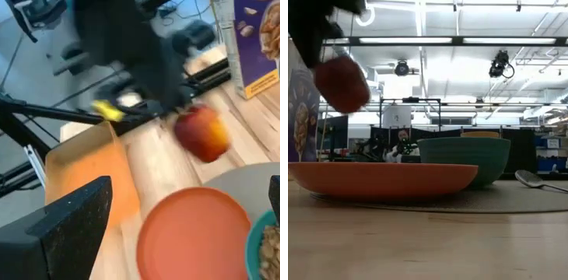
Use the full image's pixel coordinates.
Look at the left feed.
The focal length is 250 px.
| required lateral move for the apple at pixel column 200, row 133 | Right |
| the apple at pixel column 200, row 133 ahead of fingertips along the approach axis | 22.4 centimetres |
